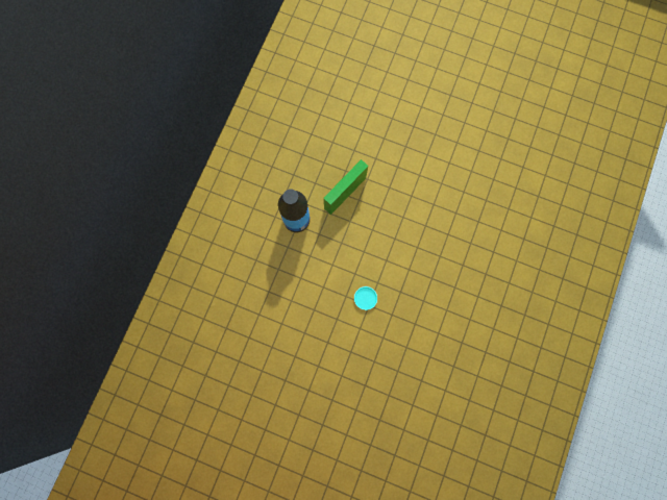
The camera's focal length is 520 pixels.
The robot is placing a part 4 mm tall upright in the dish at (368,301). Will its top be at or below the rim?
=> yes
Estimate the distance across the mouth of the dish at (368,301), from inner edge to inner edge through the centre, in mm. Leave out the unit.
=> 48
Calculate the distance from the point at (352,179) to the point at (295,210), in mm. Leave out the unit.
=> 156
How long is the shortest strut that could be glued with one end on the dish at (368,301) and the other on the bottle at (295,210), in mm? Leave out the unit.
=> 180
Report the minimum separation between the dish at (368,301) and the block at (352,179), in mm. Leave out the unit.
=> 179
